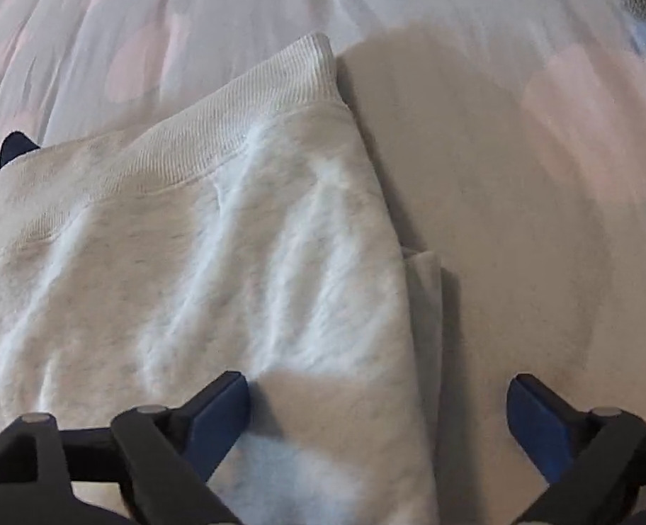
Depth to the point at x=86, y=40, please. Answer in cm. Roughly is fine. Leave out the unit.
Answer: 37
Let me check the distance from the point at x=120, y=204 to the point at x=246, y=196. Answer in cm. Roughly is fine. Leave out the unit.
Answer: 7
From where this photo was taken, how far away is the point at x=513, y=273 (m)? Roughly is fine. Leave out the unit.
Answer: 0.16
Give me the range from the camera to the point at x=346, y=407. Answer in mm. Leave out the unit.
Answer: 133
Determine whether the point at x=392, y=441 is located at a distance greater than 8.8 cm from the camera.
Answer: yep
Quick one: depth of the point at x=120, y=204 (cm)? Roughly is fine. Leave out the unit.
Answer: 21
